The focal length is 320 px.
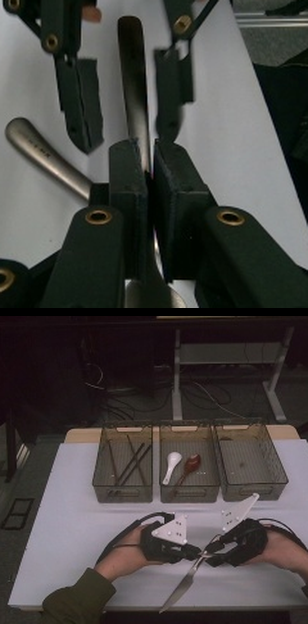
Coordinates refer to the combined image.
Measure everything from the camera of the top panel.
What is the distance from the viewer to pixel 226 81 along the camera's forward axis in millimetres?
219

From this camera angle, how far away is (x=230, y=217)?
2.92 inches

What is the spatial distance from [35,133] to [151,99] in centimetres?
7.6

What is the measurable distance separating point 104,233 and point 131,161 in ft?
0.105

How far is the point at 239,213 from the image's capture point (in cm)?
7.4

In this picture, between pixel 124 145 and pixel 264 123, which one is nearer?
pixel 124 145

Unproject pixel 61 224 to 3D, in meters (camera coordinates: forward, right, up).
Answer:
(0.162, -0.048, -0.037)

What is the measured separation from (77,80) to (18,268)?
0.086 m

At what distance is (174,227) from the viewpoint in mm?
80

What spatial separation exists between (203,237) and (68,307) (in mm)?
34

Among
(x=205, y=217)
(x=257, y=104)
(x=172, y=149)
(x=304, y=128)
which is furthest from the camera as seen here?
(x=304, y=128)

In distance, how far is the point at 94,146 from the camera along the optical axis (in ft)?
0.462

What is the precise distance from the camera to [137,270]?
0.084 m

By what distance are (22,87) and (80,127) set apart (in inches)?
4.09

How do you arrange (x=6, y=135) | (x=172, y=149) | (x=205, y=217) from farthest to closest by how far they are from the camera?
(x=6, y=135) → (x=172, y=149) → (x=205, y=217)

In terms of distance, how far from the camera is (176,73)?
11.9cm

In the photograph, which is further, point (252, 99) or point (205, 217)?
point (252, 99)

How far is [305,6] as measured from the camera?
1350 mm

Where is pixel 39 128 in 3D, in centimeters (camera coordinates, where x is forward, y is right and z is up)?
(19.2, -7.2, 1.6)

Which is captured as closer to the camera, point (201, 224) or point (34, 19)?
point (201, 224)

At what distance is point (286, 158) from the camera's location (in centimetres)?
27.0

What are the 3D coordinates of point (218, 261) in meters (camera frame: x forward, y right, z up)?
(0.065, 0.012, -0.021)
